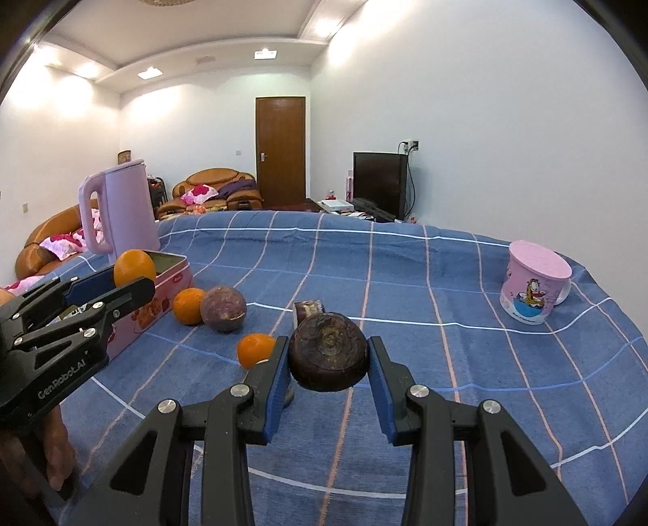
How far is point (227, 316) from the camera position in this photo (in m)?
0.227

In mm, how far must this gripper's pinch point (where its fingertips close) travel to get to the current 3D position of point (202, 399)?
123

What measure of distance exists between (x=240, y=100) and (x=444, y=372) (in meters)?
4.588

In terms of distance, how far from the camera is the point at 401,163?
139.4 centimetres

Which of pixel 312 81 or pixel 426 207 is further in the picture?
pixel 312 81

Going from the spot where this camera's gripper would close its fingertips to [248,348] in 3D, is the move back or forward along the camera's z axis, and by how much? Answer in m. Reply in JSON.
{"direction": "forward", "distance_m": 0.062}

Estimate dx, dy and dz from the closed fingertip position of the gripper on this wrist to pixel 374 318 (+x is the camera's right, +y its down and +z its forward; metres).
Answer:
(0.052, 0.007, 0.140)

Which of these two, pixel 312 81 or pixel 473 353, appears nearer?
pixel 473 353

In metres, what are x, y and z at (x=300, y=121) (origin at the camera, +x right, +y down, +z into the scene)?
(-0.456, -2.752, 3.704)

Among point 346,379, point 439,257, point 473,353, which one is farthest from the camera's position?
point 439,257

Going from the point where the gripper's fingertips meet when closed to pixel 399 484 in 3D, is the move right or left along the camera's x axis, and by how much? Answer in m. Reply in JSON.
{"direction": "right", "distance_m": 0.044}

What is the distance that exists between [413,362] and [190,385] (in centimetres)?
19.8

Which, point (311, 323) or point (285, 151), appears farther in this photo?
point (285, 151)

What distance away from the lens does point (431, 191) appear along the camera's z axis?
138.3cm

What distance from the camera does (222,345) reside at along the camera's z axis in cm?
22.5

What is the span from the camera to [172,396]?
0.531 feet

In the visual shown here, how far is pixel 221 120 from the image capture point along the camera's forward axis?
3265 mm

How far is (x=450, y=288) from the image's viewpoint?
326 millimetres

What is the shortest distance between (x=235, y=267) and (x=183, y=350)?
0.192 meters

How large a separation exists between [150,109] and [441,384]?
16.404ft

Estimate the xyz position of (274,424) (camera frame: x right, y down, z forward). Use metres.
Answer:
(-0.017, 0.048, 0.070)

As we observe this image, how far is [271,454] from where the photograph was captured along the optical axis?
132 millimetres

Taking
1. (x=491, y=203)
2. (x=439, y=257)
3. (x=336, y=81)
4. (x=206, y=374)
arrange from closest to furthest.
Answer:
1. (x=206, y=374)
2. (x=439, y=257)
3. (x=491, y=203)
4. (x=336, y=81)

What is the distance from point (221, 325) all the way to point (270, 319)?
0.058 m

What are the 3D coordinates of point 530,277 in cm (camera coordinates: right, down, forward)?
(24.3, -0.1, 22.4)

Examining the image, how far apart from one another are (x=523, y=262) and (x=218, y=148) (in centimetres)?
439.1

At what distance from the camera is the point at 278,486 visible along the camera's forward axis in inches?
4.37
